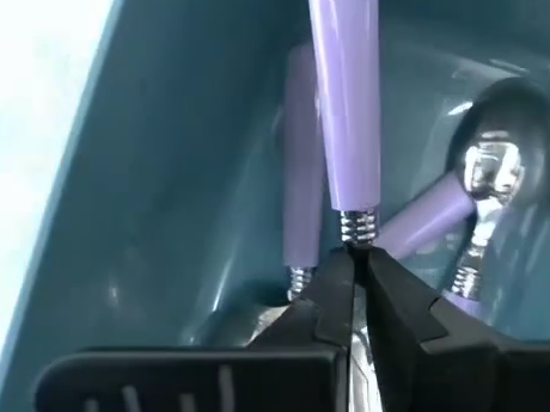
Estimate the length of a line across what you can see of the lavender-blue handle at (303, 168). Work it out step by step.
Actual size ≈ 8.1 cm
Endpoints: (302, 267), (305, 44)
Size in pixels = √((305 − 302)² + (267 − 44)²) = 223 px
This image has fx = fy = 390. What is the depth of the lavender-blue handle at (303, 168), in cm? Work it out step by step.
Distance = focal length × actual size / size in pixels = 390 × 8.1 / 223 = 14.2 cm
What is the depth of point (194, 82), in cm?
11.1
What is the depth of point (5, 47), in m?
0.17
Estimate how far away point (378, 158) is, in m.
0.09
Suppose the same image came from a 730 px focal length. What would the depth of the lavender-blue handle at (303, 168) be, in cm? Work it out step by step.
Distance = focal length × actual size / size in pixels = 730 × 8.1 / 223 = 26.5 cm
